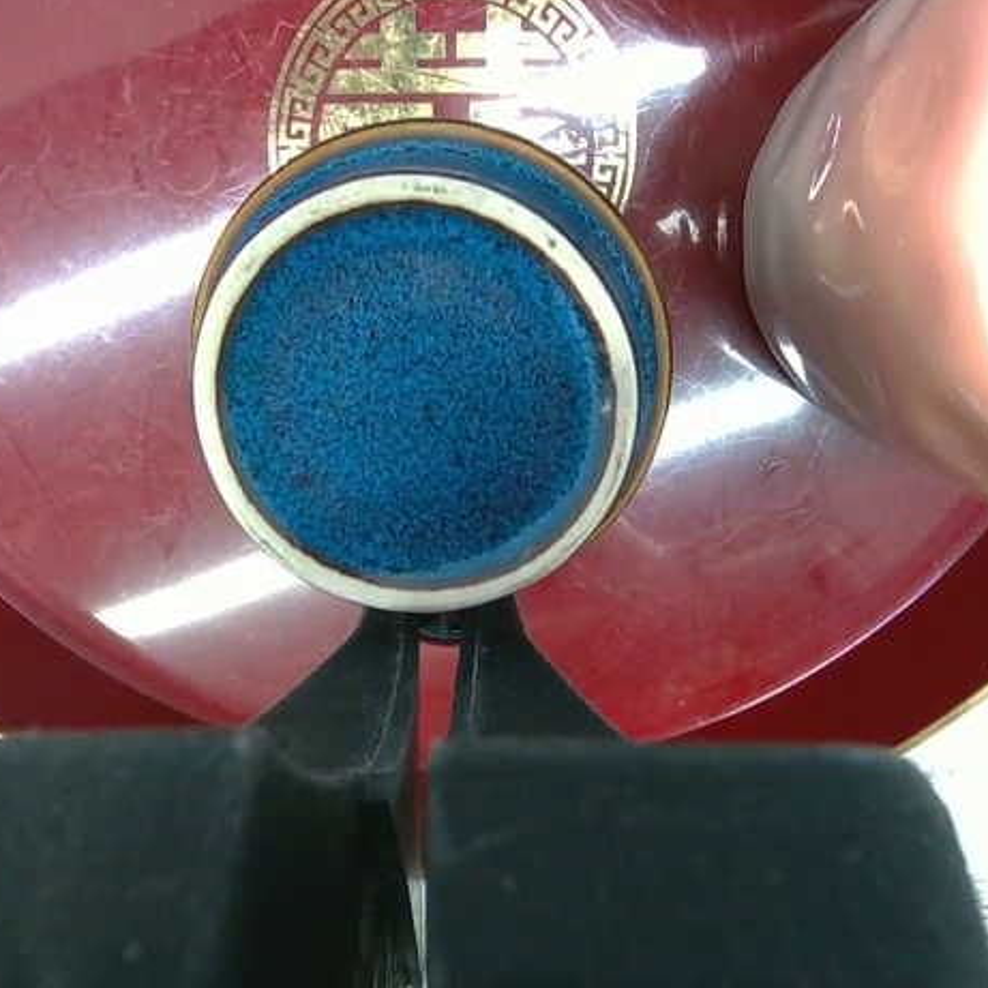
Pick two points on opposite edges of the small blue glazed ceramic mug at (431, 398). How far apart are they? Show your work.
Real size ~ 6.1 cm
Edge pixels: (431, 121), (431, 611)
Size in the image = 611 - 121 = 490 px
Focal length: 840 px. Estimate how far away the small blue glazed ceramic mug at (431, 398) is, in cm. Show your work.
Distance = focal length * real size / size in the image = 840 * 6.1 / 490 = 10.5 cm
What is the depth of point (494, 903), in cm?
3.0
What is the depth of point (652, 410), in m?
0.104
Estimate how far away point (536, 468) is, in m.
0.101
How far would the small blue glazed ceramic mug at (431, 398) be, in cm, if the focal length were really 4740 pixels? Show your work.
Distance = focal length * real size / size in the image = 4740 * 6.1 / 490 = 59.0 cm
